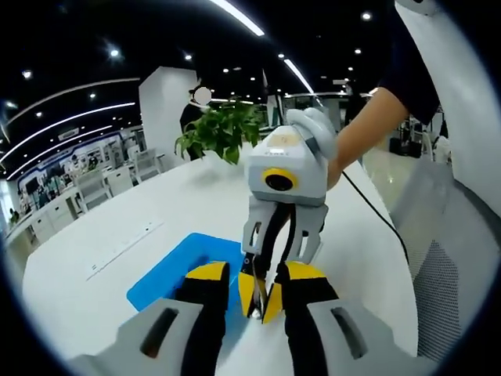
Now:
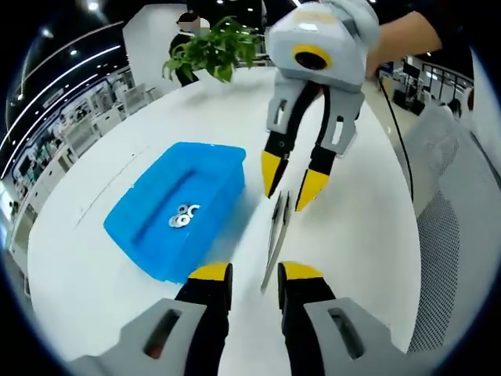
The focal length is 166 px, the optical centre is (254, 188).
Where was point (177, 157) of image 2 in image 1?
[192, 246]
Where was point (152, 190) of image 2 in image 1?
[170, 273]
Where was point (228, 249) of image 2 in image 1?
[240, 328]
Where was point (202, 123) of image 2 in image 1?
[212, 208]
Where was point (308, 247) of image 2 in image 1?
hidden
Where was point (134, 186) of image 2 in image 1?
[154, 268]
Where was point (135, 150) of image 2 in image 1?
[148, 224]
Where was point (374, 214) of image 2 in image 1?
[370, 286]
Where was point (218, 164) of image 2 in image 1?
[230, 256]
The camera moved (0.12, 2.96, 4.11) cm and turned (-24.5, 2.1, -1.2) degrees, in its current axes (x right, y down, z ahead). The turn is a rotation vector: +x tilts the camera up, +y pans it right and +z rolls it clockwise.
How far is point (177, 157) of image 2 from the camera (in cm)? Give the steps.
In image 1: (192, 246)
Lens distortion: too large to triangulate
Depth ≈ 23.2 cm
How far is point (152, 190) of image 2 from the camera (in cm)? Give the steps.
In image 1: (170, 273)
Lens distortion: too large to triangulate
Depth ≈ 19.9 cm
